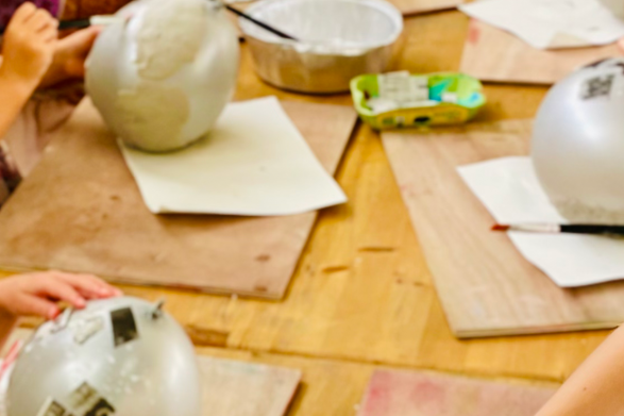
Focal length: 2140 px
<question>I'd like the distance from the camera to point (338, 277). Give it in feet.</question>
<answer>Maybe 6.4 feet.</answer>
<question>I need to know which is nearer the camera, point (282, 363) or the white tabletop paper at (237, 167).</question>
<answer>I'd say point (282, 363).</answer>
<question>Work out whether point (270, 376) or point (195, 128) is the more distant one.</question>
<answer>point (195, 128)</answer>
<question>Estimate the distance that separates point (282, 363) and the white tabletop paper at (237, 167). Give it in feet.</question>
<answer>Best guess: 1.2 feet.</answer>
